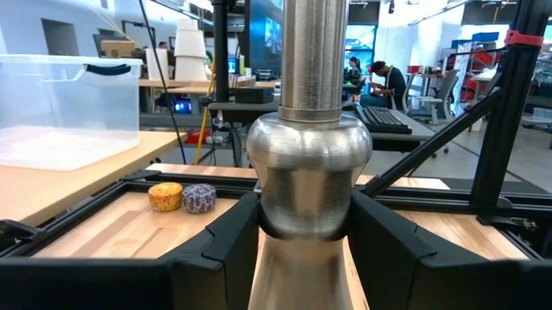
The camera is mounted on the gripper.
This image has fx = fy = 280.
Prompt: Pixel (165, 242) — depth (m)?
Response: Pixel (165, 242) sits 0.419 metres from the camera.

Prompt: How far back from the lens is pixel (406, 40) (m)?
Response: Pixel (406, 40) is at a depth of 4.704 metres.

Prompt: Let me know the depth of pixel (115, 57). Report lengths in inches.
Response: Pixel (115, 57) appears at a camera distance of 88.8 inches.

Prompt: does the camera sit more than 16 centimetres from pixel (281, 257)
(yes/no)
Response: no

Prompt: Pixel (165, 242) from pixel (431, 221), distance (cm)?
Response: The vector from pixel (165, 242) to pixel (431, 221) has a length of 49.4 centimetres.

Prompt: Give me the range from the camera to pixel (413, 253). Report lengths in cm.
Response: Pixel (413, 253) sits 6.1 centimetres from the camera.

